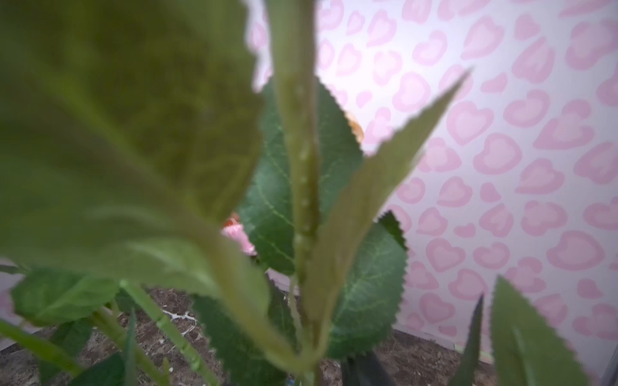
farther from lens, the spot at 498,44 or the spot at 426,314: spot at 426,314
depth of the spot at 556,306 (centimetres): 41.5
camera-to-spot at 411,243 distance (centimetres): 50.7
